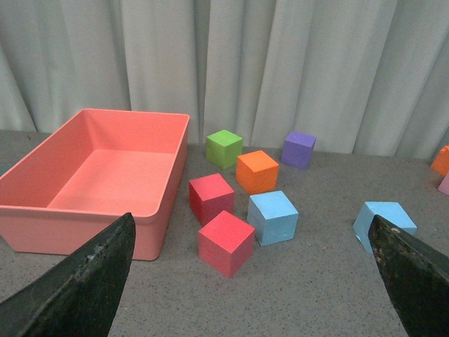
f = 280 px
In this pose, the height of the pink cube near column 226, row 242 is 5.9 cm.
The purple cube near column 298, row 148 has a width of 6.2 cm.
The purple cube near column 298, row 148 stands 6.7 cm high.
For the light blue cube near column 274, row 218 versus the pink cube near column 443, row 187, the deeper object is the pink cube.
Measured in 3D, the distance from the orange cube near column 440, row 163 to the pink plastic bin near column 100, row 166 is 79.8 cm.
